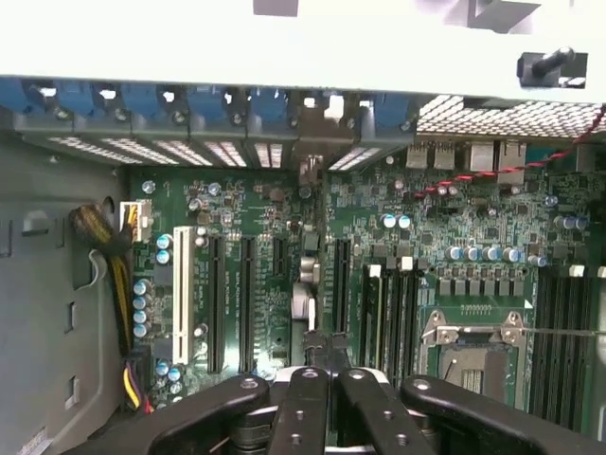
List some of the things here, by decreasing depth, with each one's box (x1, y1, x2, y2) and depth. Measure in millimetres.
- green motherboard: [130, 151, 604, 416]; 250 mm
- black yellow cable bundle: [123, 361, 154, 413]; 204 mm
- black yellow cable bundle: [69, 205, 137, 356]; 171 mm

